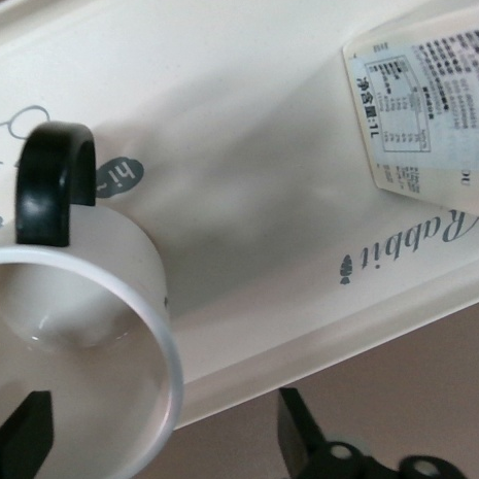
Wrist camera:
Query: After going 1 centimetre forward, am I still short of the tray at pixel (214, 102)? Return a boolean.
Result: true
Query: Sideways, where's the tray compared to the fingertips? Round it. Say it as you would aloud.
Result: right: two centimetres
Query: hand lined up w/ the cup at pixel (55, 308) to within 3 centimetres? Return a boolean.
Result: false
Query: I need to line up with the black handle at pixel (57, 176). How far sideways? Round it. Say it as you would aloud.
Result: left: three centimetres
